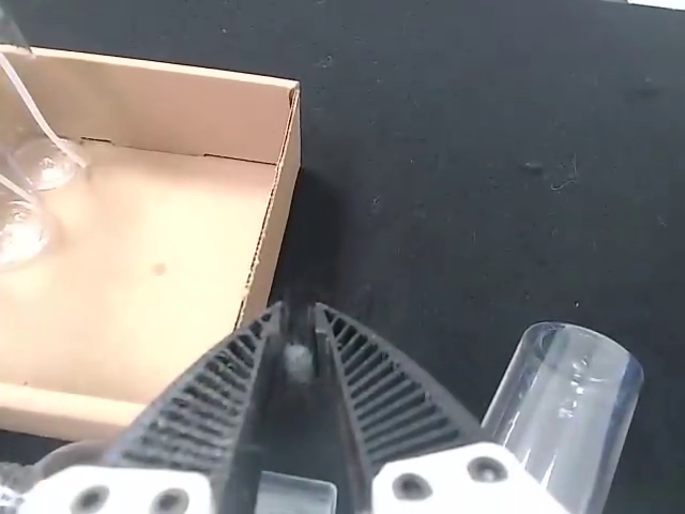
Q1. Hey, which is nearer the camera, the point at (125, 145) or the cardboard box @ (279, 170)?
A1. The cardboard box @ (279, 170)

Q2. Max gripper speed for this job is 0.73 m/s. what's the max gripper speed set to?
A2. It's set to 0.73 m/s.

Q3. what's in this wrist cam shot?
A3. A gripper over a black surface, with an open cardboard box holding clear cup-like items on the left and a clear plastic cylinder lying at the lower right.

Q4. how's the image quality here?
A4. Decently lit but a bit soft and grainy

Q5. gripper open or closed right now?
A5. It looks nearly closed, with just a small gap between the fingertips.

